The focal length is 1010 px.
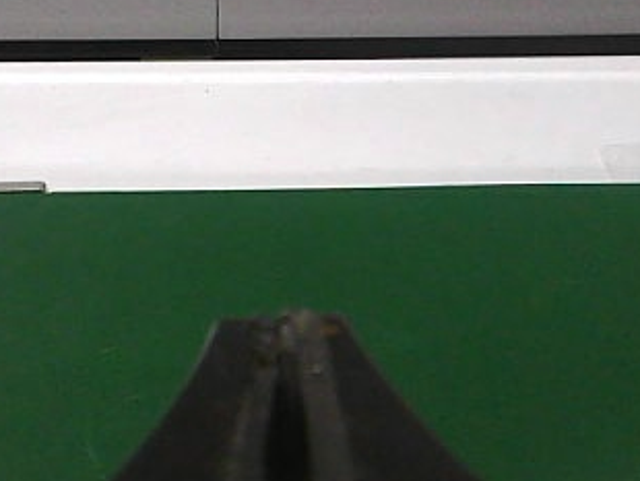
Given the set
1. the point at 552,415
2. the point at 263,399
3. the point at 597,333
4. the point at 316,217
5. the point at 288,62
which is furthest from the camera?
the point at 288,62

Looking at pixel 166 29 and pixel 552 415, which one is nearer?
pixel 552 415

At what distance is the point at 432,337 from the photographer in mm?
404

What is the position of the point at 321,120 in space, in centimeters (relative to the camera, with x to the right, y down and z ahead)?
(0.1, -6.8, 57.3)

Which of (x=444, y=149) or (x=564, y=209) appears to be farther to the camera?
(x=444, y=149)

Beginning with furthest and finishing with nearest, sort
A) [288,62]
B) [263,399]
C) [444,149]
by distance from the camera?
[288,62], [444,149], [263,399]

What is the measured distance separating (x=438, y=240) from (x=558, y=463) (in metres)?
0.11

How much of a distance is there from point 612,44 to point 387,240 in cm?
26.9

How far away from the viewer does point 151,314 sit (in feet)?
1.32

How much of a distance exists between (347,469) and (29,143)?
0.50 metres

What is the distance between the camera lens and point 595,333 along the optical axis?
0.41 m

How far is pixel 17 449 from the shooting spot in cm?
36.2

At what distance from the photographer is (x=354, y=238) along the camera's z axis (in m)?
0.43

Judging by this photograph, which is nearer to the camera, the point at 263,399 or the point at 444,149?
the point at 263,399

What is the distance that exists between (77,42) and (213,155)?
0.12 m

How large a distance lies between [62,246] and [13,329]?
43 mm

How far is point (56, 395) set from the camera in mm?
376

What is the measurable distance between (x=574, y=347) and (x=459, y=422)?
0.06m

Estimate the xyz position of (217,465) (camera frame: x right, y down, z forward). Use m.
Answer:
(-0.008, 0.017, 0.080)

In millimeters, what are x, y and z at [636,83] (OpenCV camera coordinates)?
(187, -93, 608)

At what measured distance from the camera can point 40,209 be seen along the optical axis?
43.1 cm

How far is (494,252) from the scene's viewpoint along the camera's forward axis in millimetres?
433

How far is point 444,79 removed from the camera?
60.2 centimetres
